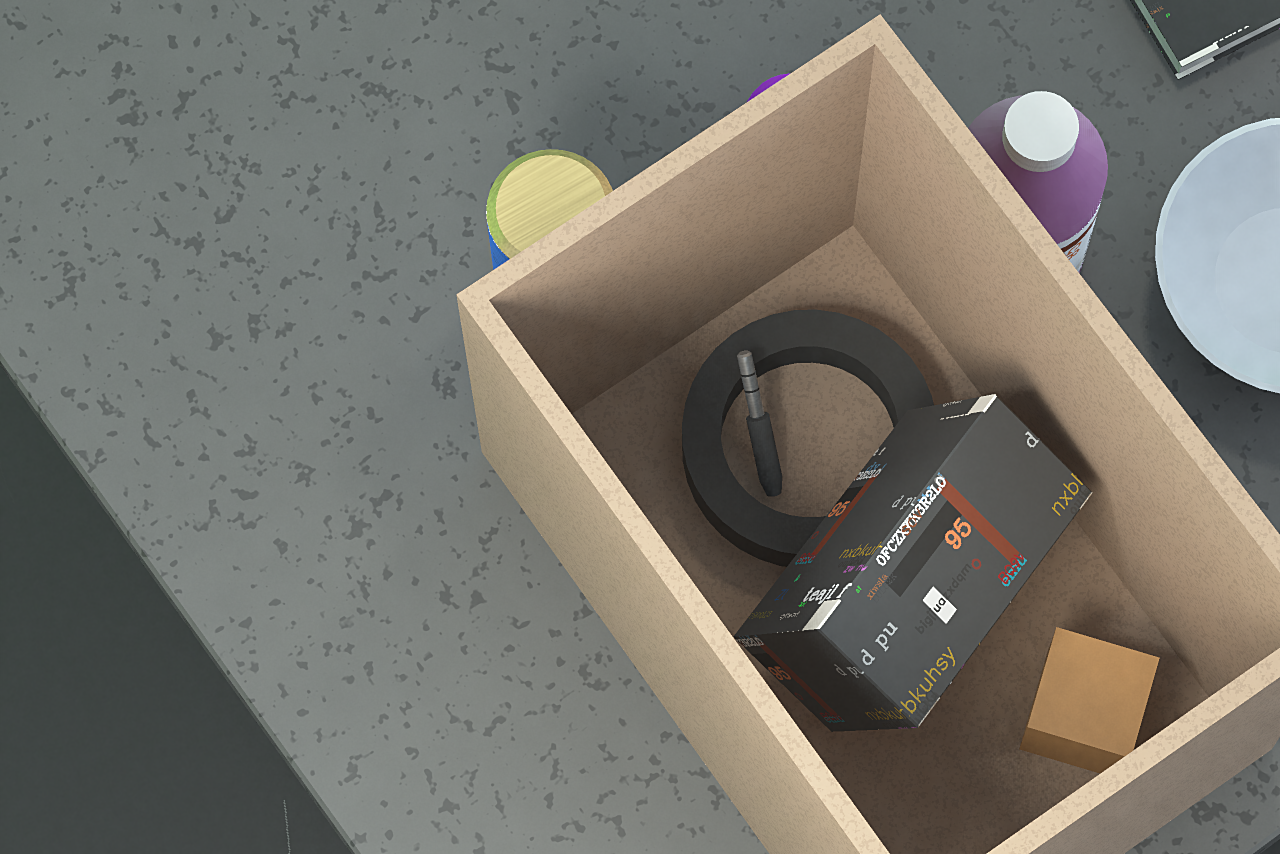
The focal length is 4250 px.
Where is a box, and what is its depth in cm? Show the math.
Pixel: (913, 565)
Edges: (806, 707), (1024, 423)
Size in pixels = √((1024 − 806)² + (707 − 423)²) = 358 px
True size ≈ 14.7 cm
Depth = focal length × true size ÷ size in pixels = 4250 × 14.7 ÷ 358 = 174.5 cm
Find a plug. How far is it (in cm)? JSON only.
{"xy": [760, 429], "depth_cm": 181.1}
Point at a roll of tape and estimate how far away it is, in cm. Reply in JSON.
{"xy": [770, 353], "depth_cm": 182.3}
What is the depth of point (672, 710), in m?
1.79
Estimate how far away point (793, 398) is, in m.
1.84
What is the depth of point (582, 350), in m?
1.77
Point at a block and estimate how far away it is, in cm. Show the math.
Pixel: (1088, 701)
Edges: (1071, 764), (1107, 642)
Size in pixels = √((1107 − 1071)² + (764 − 642)²) = 127 px
True size ≈ 5.6 cm
Depth = focal length × true size ÷ size in pixels = 4250 × 5.6 ÷ 127 = 187.4 cm
